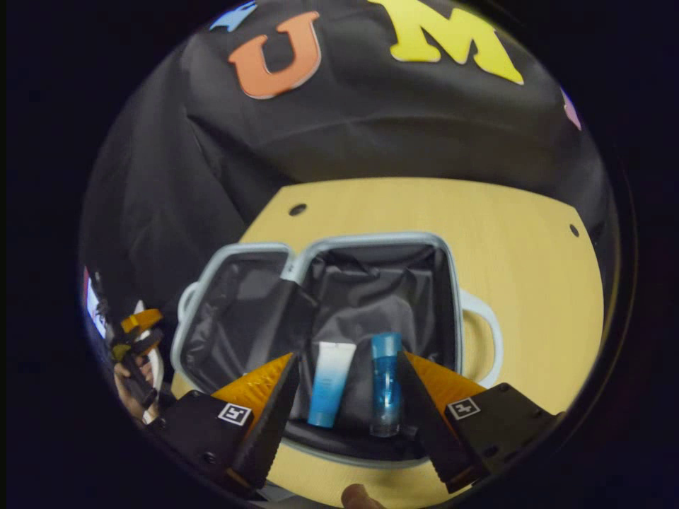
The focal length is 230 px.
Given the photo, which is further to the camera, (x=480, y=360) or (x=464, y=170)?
(x=464, y=170)

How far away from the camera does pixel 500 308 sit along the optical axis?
0.26m

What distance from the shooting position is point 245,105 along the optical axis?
550 mm

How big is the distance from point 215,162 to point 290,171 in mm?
362

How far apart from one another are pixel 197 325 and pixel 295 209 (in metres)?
0.41

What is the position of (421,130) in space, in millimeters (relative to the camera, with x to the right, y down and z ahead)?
(206, -362, 462)

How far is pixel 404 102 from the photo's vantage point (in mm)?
412

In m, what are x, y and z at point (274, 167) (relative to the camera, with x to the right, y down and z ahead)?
(-0.248, -0.370, 0.763)

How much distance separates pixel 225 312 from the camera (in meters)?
0.39

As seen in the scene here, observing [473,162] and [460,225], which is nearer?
[460,225]

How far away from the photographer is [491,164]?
0.45 metres

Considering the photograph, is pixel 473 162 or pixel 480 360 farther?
pixel 473 162

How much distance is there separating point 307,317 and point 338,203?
1.172ft

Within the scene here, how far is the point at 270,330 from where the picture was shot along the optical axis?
10.06 inches

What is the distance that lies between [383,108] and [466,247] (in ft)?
1.43

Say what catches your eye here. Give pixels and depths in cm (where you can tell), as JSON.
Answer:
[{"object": "clear blue bottle", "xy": [384, 385]}, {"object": "wooden table", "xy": [515, 234], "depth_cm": 34.6}, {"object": "pale blue suitcase", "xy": [317, 245], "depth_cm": 33.9}]

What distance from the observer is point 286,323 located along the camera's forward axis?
271 mm

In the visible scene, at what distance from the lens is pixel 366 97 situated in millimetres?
441
